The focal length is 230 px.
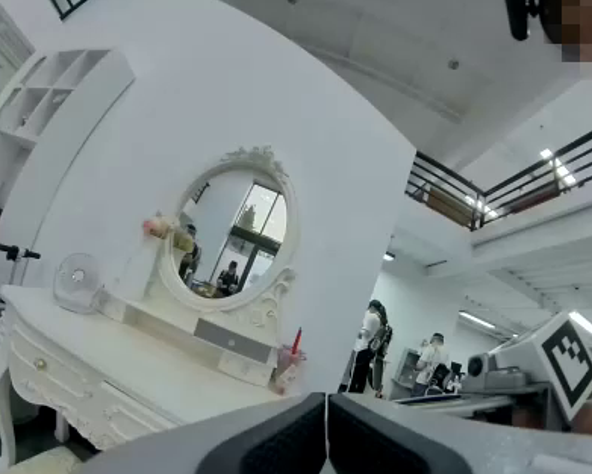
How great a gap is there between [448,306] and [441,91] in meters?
4.294

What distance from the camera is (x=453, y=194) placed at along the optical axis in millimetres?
3095

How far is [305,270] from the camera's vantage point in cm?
88.7

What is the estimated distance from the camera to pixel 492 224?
2.261 metres

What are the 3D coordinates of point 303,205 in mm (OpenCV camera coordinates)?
(30, -133, 960)

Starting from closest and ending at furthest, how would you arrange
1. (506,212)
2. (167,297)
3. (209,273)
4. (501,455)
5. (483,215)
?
1. (501,455)
2. (167,297)
3. (209,273)
4. (506,212)
5. (483,215)

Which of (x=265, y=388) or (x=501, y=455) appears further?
(x=265, y=388)

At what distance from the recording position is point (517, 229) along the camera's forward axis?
72.67 inches

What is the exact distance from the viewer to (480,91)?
3.319 meters

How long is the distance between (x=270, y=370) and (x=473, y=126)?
5.210 meters

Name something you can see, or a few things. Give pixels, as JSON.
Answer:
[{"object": "table", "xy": [114, 353]}]

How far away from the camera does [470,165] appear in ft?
11.867

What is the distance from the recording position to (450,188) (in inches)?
129.94

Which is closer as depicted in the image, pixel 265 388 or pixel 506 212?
pixel 265 388

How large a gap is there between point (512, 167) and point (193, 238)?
496.7cm

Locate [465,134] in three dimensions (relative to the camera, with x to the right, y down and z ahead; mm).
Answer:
(3247, -2204, 3758)

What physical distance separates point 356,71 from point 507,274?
4758 millimetres

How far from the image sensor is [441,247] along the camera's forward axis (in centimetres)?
261.1
